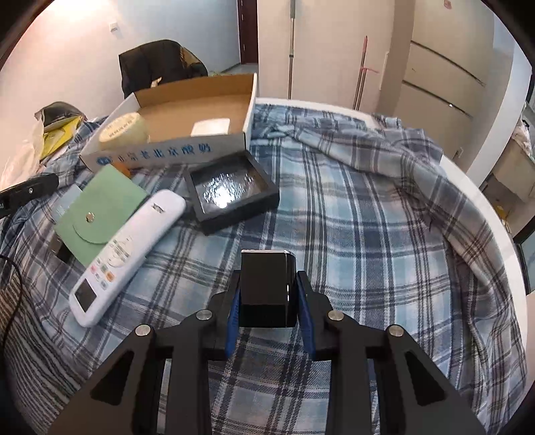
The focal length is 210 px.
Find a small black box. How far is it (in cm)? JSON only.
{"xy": [231, 189], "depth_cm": 18.9}
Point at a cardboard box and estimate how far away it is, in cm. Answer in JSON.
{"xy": [170, 107], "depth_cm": 28.9}
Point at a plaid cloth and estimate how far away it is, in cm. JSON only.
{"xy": [383, 236], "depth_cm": 15.7}
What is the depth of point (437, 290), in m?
0.123
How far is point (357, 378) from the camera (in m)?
0.044
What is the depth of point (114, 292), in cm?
11.7
